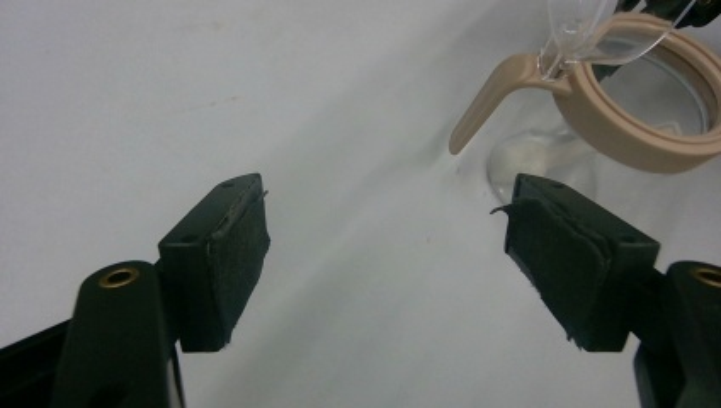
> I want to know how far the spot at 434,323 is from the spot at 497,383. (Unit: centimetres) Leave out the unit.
4.2
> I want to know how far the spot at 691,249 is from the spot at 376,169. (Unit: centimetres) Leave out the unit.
20.9
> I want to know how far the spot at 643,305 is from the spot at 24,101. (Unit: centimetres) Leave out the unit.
31.2
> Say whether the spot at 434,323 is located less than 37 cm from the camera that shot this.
yep
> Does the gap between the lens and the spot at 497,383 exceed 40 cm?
nope
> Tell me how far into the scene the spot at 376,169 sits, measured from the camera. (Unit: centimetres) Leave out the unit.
23.2
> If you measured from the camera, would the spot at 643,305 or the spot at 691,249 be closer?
spot at 643,305
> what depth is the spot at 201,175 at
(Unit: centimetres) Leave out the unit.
21.6
